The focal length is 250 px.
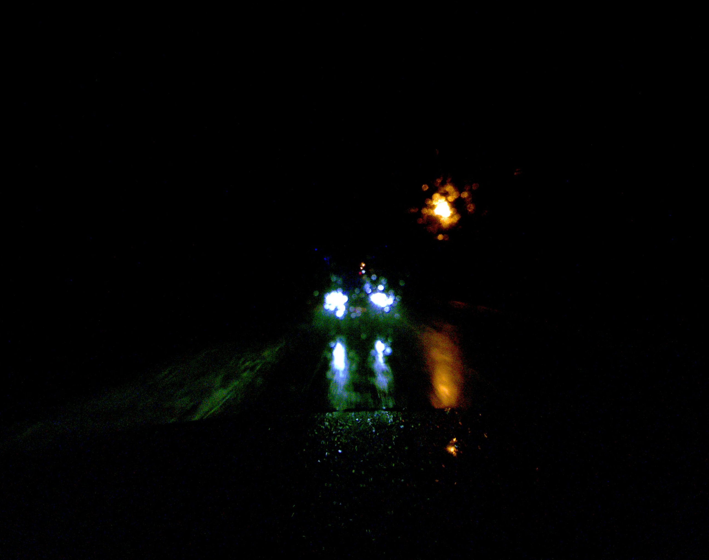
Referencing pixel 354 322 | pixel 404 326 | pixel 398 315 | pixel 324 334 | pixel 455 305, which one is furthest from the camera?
pixel 455 305

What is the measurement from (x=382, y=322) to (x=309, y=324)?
106 inches

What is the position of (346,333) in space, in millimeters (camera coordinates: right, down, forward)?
(-239, 1666, 7844)

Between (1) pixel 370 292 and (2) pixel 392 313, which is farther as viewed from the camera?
(2) pixel 392 313

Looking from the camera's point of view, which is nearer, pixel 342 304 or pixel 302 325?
pixel 342 304

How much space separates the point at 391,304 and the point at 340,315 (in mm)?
8126

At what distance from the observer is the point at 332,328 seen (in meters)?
8.72

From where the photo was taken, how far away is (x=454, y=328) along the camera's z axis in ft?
26.1

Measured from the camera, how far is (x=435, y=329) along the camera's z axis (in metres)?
7.83

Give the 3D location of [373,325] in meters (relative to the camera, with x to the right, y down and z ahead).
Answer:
(0.66, 1.58, 8.73)

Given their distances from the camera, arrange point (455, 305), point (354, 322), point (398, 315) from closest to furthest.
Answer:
point (354, 322) < point (398, 315) < point (455, 305)

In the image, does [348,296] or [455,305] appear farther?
[455,305]

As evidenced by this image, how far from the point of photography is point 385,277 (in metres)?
61.6

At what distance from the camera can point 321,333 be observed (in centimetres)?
781

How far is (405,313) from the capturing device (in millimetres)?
11753

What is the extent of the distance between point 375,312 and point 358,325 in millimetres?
923

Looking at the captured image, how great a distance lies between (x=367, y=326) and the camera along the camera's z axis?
28.1 ft

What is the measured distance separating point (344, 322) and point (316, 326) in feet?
3.93

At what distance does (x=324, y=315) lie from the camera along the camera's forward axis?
11.6 m

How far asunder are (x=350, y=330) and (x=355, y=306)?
922 mm

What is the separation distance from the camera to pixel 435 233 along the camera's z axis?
20640mm

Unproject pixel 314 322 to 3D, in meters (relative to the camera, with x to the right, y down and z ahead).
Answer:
(-1.58, 1.67, 9.85)

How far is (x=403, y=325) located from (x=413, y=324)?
0.40m
